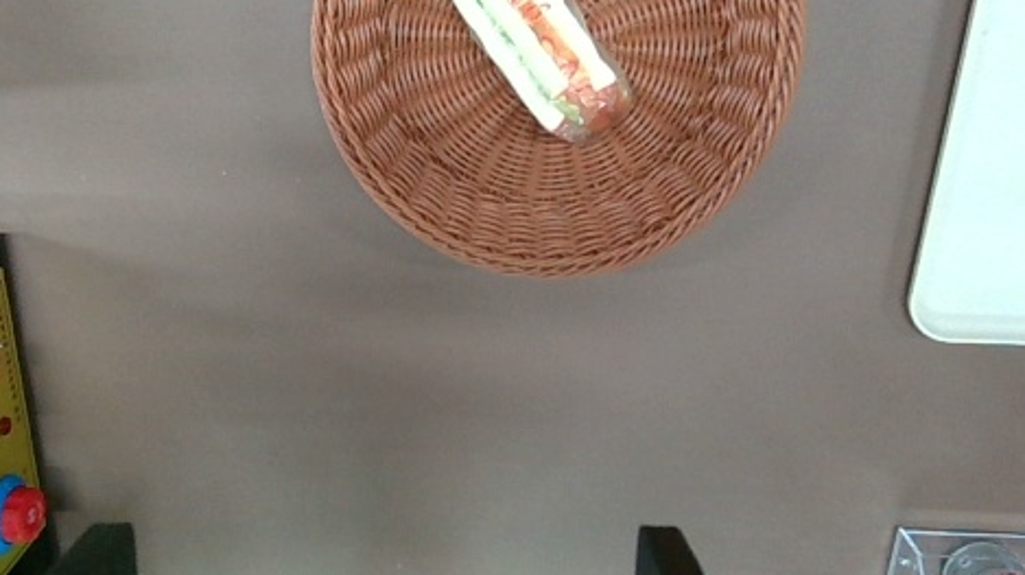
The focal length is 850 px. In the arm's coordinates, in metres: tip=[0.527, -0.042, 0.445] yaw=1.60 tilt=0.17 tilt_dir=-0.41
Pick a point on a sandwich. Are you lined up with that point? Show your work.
Sandwich: pixel (534, 29)
Where the gripper would land: (480, 143)
Gap right in the image ≈ 0.032 m
Gap up in the image ≈ 0.078 m
Image right, in the arm's axes = (cos(yaw), sin(yaw)) = (cos(1.60), sin(1.60)) = (-0.029, 1.000)
Image up, in the arm's axes = (-sin(yaw), cos(yaw)) = (-1.000, -0.029)
Move = gap right × image right + gap up × image up = 0.032 × (-0.029, 1.000) + 0.078 × (-1.000, -0.029) = (-0.079, 0.030) m
Goal = tip + move = (0.527, -0.042) + (-0.079, 0.030) = (0.448, -0.012) m
Length of the move = √((-0.079)² + 0.030²) = 0.085 m
Lined up (within 0.02 m)? 0.085 ≥ 0.02, so no
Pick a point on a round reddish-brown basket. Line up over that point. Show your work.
Round reddish-brown basket: pixel (407, 127)
Where the gripper would land: (480, 143)
Gap right in the image ≈ -0.049 m
Gap up in the image ≈ 0.010 m
Image right, in the arm's axes = (cos(yaw), sin(yaw)) = (cos(1.60), sin(1.60)) = (-0.029, 1.000)
Image up, in the arm's axes = (-sin(yaw), cos(yaw)) = (-1.000, -0.029)
Move = gap right × image right + gap up × image up = -0.049 × (-0.029, 1.000) + 0.010 × (-1.000, -0.029) = (-0.009, -0.049) m
Goal = tip + move = (0.527, -0.042) + (-0.009, -0.049) = (0.518, -0.091) m
Length of the move = √((-0.009)² + (-0.049)²) = 0.050 m
Lined up to begin with (within 0.02 m)? 0.050 ≥ 0.02, so no
